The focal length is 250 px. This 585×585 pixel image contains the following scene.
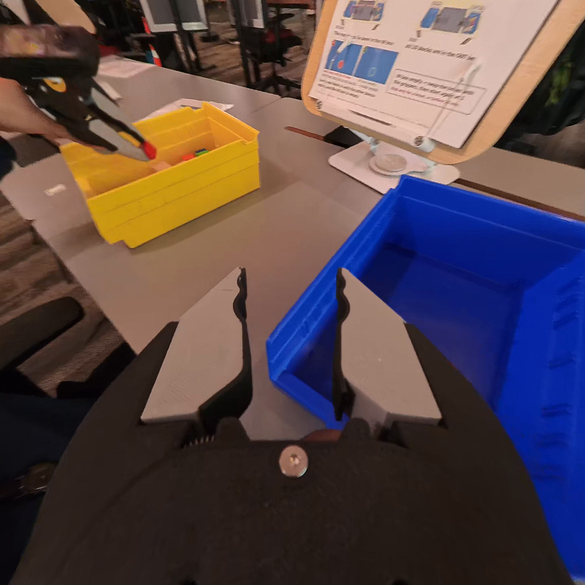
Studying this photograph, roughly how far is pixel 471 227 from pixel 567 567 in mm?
295

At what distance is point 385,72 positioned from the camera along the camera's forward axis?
35.2 centimetres

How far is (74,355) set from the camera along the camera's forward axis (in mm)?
1158

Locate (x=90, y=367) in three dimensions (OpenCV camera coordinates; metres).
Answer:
(-0.917, 0.342, 1.114)

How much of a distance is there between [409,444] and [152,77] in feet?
4.76

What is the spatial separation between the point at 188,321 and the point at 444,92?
416 millimetres

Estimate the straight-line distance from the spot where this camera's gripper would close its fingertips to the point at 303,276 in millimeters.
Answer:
209

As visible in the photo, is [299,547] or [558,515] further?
[558,515]

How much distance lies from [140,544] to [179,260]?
1.309 feet

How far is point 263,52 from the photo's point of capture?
7.582 feet

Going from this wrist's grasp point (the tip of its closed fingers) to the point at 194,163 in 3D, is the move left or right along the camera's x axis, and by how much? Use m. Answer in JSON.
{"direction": "left", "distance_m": 0.148}

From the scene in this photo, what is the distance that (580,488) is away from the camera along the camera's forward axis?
14.5cm

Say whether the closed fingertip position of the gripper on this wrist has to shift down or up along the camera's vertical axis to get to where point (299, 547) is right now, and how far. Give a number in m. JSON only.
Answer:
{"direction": "down", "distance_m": 0.055}

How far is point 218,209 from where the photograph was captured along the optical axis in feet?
1.53

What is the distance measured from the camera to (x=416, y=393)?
0.221ft

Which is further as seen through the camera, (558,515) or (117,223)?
(117,223)

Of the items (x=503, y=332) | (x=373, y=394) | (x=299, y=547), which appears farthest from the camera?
(x=503, y=332)

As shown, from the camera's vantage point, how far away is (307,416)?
0.833 feet

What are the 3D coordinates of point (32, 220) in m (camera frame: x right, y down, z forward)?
(-0.511, -0.141, 0.482)

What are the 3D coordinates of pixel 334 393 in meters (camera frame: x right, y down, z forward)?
(0.013, 0.032, 0.078)

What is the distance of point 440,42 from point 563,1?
0.353 feet

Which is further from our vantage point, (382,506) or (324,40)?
(324,40)

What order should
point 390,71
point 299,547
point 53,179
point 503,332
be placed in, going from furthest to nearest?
point 53,179 > point 390,71 > point 503,332 > point 299,547

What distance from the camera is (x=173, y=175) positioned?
1.198 feet

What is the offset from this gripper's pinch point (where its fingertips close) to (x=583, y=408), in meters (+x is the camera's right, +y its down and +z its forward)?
(0.200, 0.094, 0.016)

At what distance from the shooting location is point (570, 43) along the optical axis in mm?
1060

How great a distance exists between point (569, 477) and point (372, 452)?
0.20m
